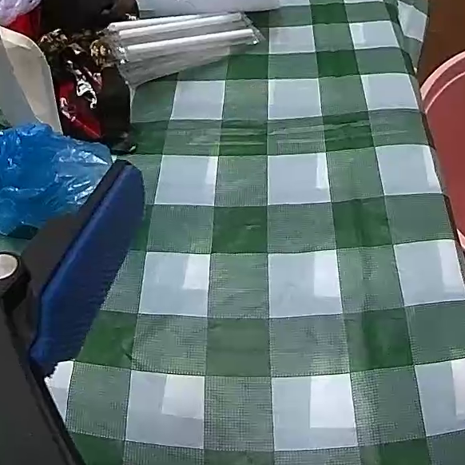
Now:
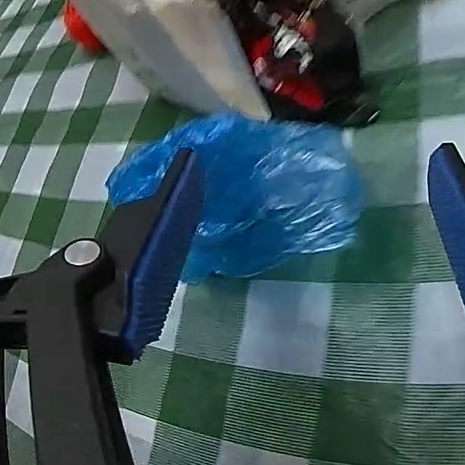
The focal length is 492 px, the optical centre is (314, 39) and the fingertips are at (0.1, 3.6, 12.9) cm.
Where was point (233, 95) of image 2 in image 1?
[43, 119]
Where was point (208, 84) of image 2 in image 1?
[30, 109]
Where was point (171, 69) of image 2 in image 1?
[6, 94]
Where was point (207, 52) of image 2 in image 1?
[33, 86]
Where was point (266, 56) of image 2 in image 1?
[68, 96]
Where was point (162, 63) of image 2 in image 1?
[1, 88]
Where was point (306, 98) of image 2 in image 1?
[90, 129]
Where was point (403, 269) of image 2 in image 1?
[141, 243]
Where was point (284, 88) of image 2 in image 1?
[76, 120]
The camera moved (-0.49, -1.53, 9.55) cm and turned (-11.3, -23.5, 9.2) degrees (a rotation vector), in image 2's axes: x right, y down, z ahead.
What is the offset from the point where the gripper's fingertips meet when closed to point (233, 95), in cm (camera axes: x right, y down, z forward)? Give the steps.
Match in image 1: (43, 119)
Lens distortion: too large to triangulate
Depth by eye ~ 18.4 cm
Right of the camera = (x - centre x) * depth / focal length = (233 - 314) * 18.4 / 492 = -3.0 cm
Down from the camera = (y - centre y) * depth / focal length = (95 - 39) * 18.4 / 492 = 2.1 cm
From the fingertips = (right, down, depth) - fingertips = (-3.0, 2.1, 18.4) - (0.1, 3.6, 12.9) = (-3.1, -1.5, 5.5) cm
Between the fingers? no
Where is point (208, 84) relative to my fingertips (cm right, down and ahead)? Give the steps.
Match in image 1: (30, 109)
Lens distortion: too large to triangulate
Depth by eye ~ 18.1 cm
Right of the camera = (x - centre x) * depth / focal length = (208 - 314) * 18.1 / 492 = -3.9 cm
Down from the camera = (y - centre y) * depth / focal length = (84 - 39) * 18.1 / 492 = 1.7 cm
From the fingertips = (right, down, depth) - fingertips = (-3.9, 1.7, 18.1) - (0.1, 3.6, 12.9) = (-4.0, -1.9, 5.2) cm
Between the fingers? no
